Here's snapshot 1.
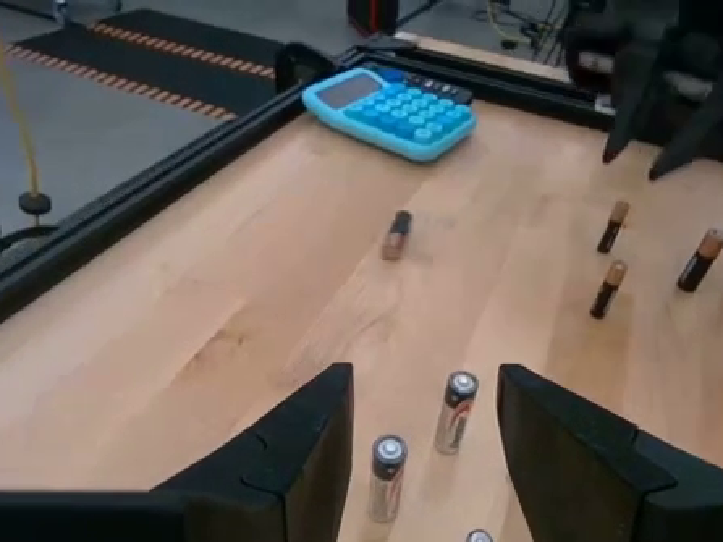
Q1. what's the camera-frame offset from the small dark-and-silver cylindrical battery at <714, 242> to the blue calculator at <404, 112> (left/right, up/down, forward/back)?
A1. Left by 21.0 centimetres, up by 14.2 centimetres, forward by 14.9 centimetres

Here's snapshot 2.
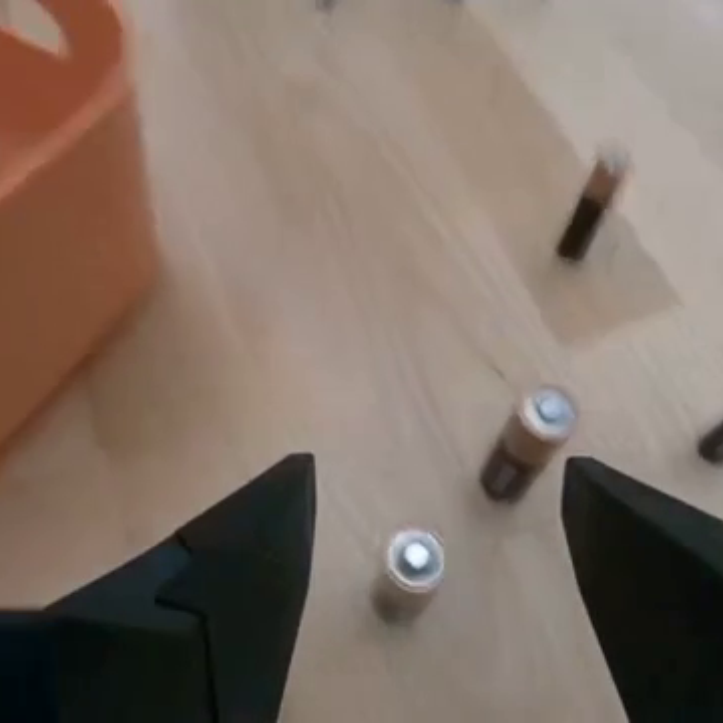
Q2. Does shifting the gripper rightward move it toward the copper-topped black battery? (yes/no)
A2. Yes

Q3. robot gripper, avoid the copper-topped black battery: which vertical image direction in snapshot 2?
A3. Down

